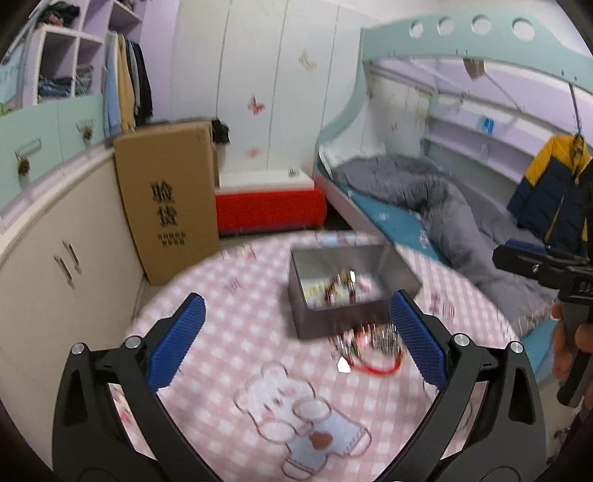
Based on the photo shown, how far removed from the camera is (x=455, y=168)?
169.9cm

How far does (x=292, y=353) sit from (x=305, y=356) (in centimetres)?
1.5

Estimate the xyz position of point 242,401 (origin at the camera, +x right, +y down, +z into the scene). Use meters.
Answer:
(-0.053, 0.164, 0.168)

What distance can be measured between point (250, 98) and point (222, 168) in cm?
55.4

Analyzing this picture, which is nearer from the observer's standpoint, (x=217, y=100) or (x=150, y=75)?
(x=150, y=75)

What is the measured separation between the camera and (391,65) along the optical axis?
142.7 cm

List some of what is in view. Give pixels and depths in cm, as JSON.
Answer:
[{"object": "pink checked table", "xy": [230, 334], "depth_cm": 23.5}]

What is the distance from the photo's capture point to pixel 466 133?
1.45 metres

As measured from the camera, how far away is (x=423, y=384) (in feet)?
0.61

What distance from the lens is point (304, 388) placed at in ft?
0.62

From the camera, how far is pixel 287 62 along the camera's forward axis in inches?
51.36

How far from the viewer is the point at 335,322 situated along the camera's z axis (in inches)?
8.85

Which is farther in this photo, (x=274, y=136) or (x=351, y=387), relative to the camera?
(x=274, y=136)

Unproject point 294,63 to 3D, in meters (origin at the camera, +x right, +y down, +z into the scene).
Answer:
(-0.028, -1.177, 1.324)

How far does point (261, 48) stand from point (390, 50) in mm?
863

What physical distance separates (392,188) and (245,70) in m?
1.24

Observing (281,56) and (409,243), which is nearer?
(409,243)

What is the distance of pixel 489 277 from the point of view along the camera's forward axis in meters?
0.56
